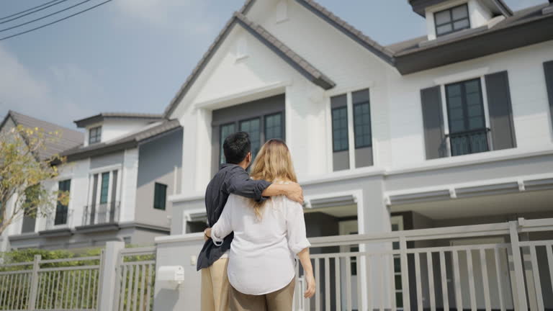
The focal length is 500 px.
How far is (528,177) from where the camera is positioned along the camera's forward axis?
1062cm

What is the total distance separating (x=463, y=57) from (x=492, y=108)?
146 cm

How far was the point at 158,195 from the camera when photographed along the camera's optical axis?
21.5 metres

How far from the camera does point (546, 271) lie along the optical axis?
12.7 m

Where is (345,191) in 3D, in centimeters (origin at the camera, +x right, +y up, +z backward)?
(169, -87, -1223)

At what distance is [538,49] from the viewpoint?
38.6ft

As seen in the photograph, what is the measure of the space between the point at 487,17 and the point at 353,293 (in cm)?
801

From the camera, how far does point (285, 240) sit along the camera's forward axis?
2.99 meters

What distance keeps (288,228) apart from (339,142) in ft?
36.7

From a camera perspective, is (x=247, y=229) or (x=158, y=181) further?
(x=158, y=181)

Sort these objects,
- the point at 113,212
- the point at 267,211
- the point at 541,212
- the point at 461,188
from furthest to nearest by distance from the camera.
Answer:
the point at 113,212 > the point at 541,212 > the point at 461,188 > the point at 267,211

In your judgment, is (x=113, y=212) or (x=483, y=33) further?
(x=113, y=212)

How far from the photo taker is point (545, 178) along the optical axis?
10.5m

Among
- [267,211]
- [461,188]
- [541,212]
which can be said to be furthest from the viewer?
[541,212]

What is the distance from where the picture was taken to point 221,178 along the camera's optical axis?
331 centimetres

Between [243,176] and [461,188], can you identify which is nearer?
[243,176]

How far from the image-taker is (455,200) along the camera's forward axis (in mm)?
12016

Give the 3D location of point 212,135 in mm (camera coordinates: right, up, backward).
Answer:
(-2096, 644, -16312)

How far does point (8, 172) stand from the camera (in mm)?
14703

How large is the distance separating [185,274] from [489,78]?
9.00 meters

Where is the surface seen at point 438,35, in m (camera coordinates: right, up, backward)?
(4.28, 3.17, -13.27)

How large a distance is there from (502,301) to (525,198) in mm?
8248

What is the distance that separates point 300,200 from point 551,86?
34.7ft
